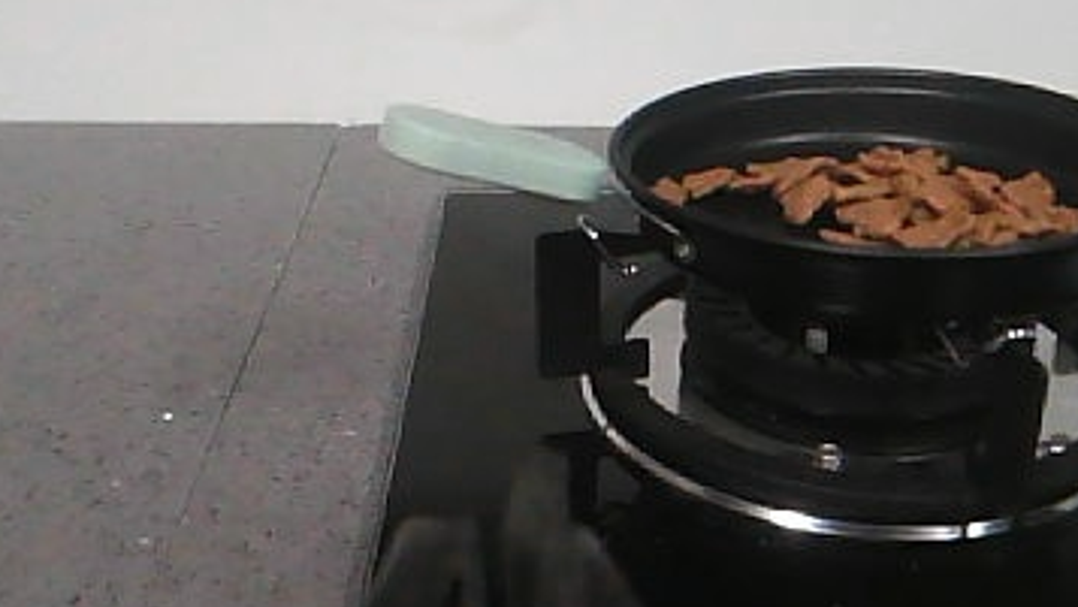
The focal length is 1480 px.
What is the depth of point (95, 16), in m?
0.721
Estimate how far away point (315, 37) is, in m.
0.723
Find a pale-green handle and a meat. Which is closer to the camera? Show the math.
Pale-green handle: at (439, 140), depth ≈ 38.1 cm
Meat: at (889, 194), depth ≈ 45.2 cm
Compare the depths: 38.1 < 45.2
Answer: pale-green handle
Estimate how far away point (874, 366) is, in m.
0.435
